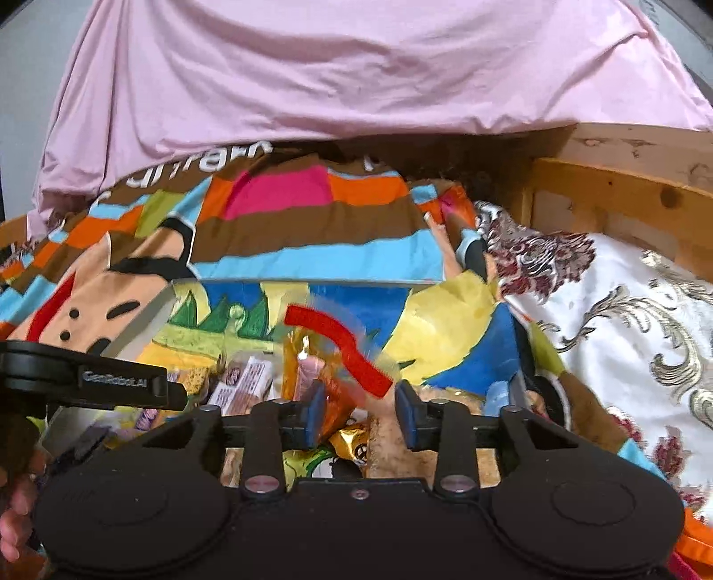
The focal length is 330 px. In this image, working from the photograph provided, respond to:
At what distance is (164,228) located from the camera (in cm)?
38.0

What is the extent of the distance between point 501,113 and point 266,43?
0.429 meters

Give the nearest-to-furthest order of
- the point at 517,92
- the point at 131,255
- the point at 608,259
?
1. the point at 608,259
2. the point at 131,255
3. the point at 517,92

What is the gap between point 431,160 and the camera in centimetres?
65.5

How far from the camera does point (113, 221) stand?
1.301 feet

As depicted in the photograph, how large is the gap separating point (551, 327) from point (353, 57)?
480mm

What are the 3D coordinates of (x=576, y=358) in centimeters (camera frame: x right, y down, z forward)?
(15.7, 3.7, 20.3)

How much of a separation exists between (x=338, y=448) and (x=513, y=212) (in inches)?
21.55

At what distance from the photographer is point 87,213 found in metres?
0.437

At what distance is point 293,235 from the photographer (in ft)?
1.293

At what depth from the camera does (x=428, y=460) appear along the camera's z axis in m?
0.150

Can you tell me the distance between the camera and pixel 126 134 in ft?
1.795

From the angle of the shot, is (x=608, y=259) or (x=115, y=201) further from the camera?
(x=115, y=201)

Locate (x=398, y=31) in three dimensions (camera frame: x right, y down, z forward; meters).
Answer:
(0.058, -0.430, 0.385)

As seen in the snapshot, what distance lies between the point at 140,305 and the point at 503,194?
2.087 ft

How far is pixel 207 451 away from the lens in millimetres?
65

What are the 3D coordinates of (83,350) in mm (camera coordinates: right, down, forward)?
(-299, 46, 262)

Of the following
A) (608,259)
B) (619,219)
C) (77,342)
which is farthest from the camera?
(619,219)

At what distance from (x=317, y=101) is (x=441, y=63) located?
0.207m

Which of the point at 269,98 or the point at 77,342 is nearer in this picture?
the point at 77,342

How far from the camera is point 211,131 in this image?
490 mm

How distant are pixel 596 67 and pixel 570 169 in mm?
215

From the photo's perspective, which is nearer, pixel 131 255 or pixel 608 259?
pixel 608 259
